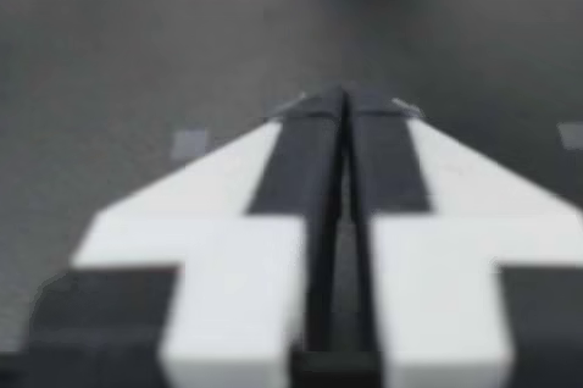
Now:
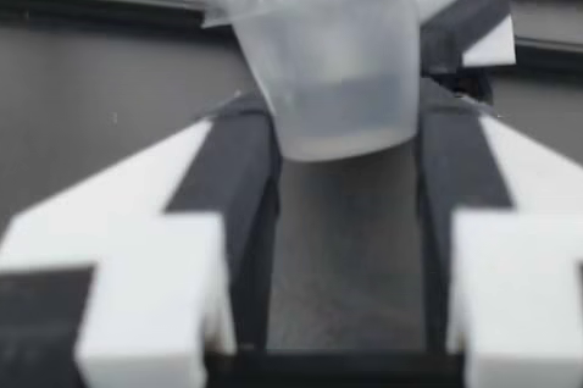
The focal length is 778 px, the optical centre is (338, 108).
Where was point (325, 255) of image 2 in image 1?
[355, 42]
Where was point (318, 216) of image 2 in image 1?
[347, 12]
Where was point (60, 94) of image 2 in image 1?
out of view
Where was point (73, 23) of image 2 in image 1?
out of view
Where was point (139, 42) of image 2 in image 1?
out of view
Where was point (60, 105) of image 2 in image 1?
out of view
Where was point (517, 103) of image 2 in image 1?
out of view
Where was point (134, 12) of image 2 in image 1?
out of view
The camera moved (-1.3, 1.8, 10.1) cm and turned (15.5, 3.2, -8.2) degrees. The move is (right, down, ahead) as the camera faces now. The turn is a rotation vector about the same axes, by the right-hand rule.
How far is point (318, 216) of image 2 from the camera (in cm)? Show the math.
In image 1: (347, 12)
Lens distortion: small
With the camera's turn undone = (347, 12) rotated by (-15.5, -3.2, 8.2) degrees = (302, 222)
Parallax in x = 302 - 318 = -16 px
Pixels from centre = 302 - 338 = -36 px
Depth = (focal length · move right - pixels from centre · move ahead) / parallax = (778 · (-1.3) - (-36) · 10.1) / (-16) = (-1011.4 - (-363.6)) / (-16) = -647.8 / (-16) = 40.5 cm
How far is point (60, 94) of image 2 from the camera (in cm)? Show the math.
In image 1: out of view, so can't triangulate
Depth ≈ 49.8 cm
